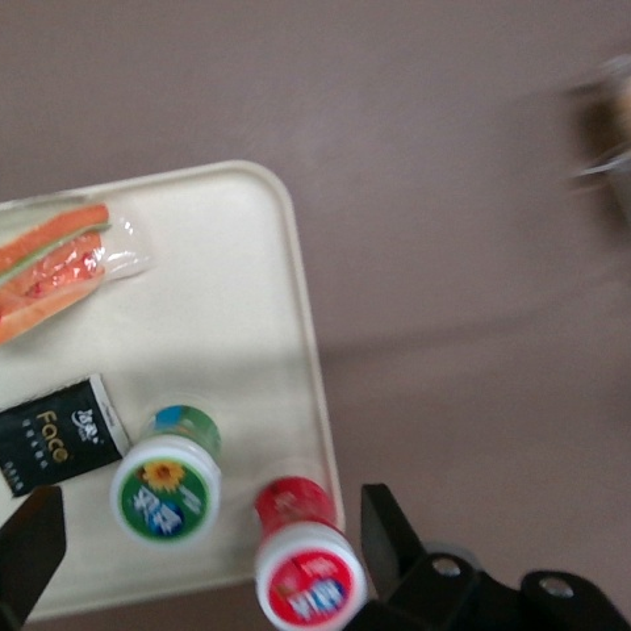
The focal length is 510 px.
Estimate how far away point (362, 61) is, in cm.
30.5
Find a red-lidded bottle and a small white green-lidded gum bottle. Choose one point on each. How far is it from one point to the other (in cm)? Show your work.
Red-lidded bottle: at (309, 572), depth ~ 25.5 cm
Small white green-lidded gum bottle: at (166, 484), depth ~ 25.8 cm
Difference in the image plane ~ 8.5 cm
Depth difference = 25.8 - 25.5 = 0.3 cm
Total distance = sqrt(difference in the image plane**2 + depth difference**2) = sqrt(8.5**2 + 0.3**2) = 8.5 cm
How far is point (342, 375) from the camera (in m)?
0.33
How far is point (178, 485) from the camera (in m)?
0.26
